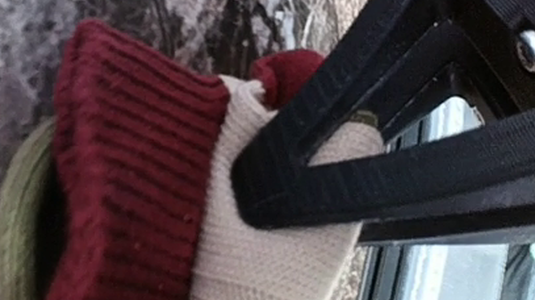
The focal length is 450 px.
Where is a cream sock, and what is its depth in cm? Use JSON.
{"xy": [263, 286], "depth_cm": 8.0}
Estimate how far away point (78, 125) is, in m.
0.071
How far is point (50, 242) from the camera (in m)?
0.075
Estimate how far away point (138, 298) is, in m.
0.071
